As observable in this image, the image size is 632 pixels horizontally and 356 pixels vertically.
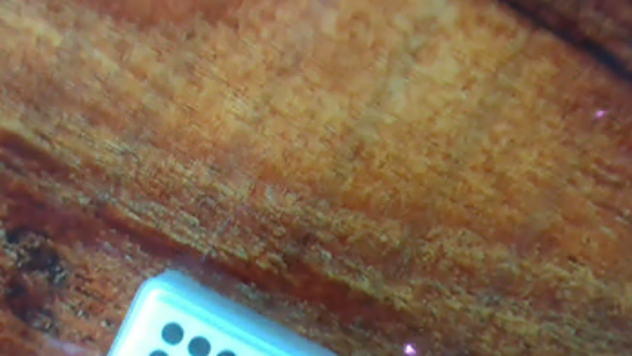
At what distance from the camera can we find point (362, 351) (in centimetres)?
34.0

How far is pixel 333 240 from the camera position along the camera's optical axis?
339 mm

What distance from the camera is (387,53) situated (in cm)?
34.2

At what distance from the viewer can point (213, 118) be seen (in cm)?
33.7

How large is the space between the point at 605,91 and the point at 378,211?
0.344ft

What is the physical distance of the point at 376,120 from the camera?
341 mm

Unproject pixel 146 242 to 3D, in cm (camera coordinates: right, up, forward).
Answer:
(-7.0, -2.7, 33.4)

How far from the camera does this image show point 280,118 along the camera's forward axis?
338 mm

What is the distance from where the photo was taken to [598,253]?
34.7 centimetres

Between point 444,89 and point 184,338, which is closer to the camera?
point 184,338

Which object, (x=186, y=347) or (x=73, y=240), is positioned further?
(x=73, y=240)

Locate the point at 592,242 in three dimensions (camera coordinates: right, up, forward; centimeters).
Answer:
(11.3, -2.7, 34.7)

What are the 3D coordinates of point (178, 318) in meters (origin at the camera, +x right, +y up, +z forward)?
(-0.047, -0.049, 0.280)

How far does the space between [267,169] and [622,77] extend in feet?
0.491

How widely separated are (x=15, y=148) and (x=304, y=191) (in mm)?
121

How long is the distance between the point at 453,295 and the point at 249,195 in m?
0.093

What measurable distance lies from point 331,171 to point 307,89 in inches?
1.38

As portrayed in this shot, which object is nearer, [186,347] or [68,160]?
[186,347]

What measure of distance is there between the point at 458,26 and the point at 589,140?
0.071 m

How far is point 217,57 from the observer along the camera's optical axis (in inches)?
13.26

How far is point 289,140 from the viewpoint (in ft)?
1.111
